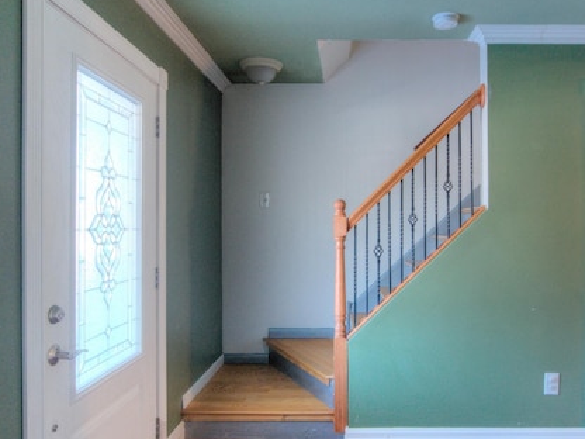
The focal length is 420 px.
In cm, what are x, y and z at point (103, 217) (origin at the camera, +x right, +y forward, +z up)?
(-77, 185, 1)

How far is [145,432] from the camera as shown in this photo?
2.21 meters

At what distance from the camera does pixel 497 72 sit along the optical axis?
2415 mm

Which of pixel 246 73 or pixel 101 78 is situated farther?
pixel 246 73

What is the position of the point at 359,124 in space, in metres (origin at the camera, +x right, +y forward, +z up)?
(0.57, 3.47, 0.79)

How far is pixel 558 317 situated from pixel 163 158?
96.5 inches

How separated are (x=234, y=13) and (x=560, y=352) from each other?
2678 millimetres

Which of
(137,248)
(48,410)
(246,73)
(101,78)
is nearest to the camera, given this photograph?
(48,410)

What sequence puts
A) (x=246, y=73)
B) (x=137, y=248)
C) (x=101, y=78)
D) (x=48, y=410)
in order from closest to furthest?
(x=48, y=410)
(x=101, y=78)
(x=137, y=248)
(x=246, y=73)

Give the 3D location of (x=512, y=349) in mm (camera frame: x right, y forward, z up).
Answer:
(1314, 2387, -775)

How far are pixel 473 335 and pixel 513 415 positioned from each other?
1.77 ft

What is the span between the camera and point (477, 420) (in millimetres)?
2414

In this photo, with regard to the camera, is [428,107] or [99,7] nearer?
[99,7]

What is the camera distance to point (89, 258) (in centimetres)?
175

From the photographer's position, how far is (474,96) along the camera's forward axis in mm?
2484

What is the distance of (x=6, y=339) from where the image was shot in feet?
4.42

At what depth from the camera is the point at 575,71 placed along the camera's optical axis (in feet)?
7.72

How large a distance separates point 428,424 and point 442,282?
33.5 inches

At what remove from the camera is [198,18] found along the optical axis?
7.92ft

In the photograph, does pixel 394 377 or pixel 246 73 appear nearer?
pixel 394 377

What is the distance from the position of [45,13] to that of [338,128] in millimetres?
2340

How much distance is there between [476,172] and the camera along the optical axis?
3.23m

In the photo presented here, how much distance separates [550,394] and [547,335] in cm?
35
